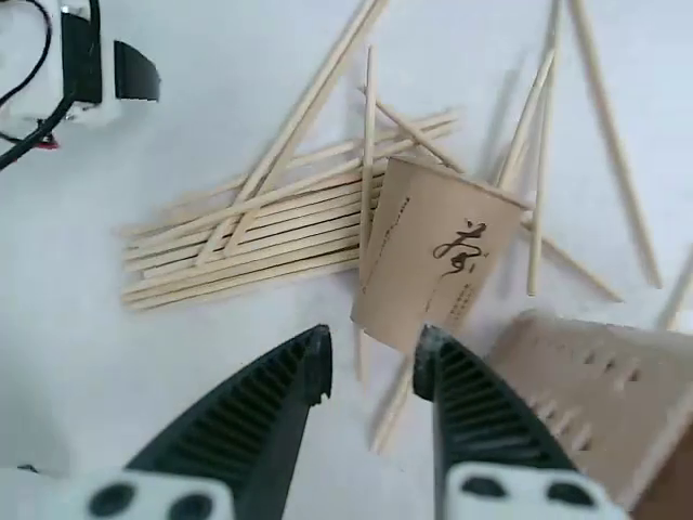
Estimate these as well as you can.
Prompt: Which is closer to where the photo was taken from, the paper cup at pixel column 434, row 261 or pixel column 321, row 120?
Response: I'd say the paper cup at pixel column 434, row 261.

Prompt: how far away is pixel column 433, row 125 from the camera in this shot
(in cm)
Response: Roughly 27.9 centimetres from the viewpoint.

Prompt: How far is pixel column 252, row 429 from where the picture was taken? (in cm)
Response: Looks like 9.1 centimetres.

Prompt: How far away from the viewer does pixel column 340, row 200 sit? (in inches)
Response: The depth is 10.9 inches.

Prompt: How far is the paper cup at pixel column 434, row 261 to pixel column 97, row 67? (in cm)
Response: About 17.5 centimetres, straight-line.

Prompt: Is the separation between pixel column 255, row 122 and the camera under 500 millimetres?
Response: Yep

